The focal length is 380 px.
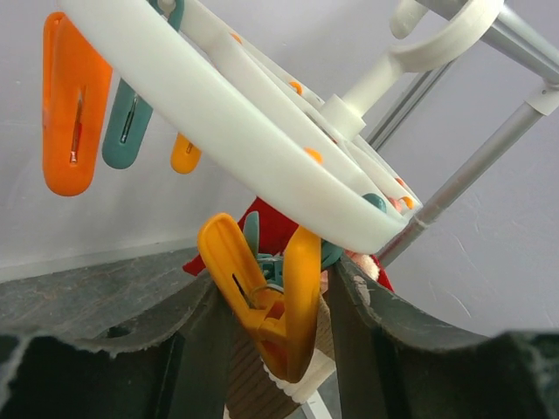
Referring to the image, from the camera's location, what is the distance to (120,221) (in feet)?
1.926

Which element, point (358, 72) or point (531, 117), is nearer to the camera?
point (531, 117)

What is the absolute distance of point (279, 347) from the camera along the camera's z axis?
11.4 centimetres

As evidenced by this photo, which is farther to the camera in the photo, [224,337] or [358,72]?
[358,72]

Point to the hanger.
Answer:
(217, 96)

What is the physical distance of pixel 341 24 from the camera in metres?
0.531

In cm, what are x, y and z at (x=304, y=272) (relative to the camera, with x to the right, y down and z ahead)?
(0.7, 1.7, 10.1)

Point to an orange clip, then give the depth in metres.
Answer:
(282,305), 0.112 metres

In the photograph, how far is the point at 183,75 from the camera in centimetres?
7.0

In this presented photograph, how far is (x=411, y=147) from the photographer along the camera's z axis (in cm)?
76.2

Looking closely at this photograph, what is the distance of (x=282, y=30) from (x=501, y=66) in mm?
407

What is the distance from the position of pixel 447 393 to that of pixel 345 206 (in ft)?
0.154

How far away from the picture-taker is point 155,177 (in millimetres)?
559

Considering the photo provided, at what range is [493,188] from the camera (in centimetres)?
66.2

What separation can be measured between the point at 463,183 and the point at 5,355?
408 mm

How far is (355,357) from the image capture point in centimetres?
9.1

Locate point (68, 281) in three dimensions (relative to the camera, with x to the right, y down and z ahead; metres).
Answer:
(-0.305, 0.104, 0.548)

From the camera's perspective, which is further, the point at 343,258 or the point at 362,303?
the point at 343,258

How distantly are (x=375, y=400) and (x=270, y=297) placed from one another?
48mm
